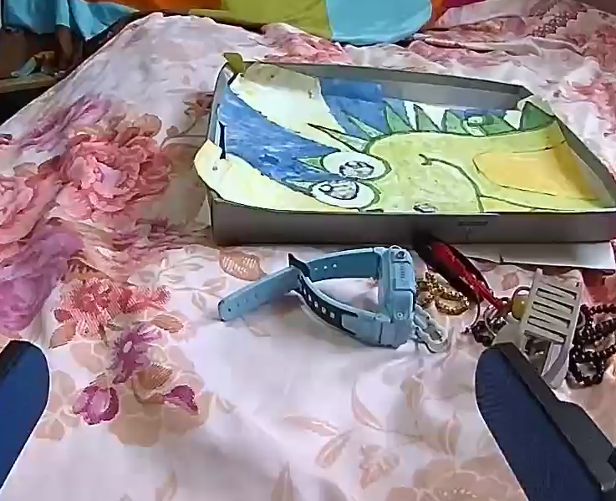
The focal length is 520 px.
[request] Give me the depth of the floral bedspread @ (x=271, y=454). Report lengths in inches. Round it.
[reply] about 8 inches
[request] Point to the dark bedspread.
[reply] I can't spot any dark bedspread.
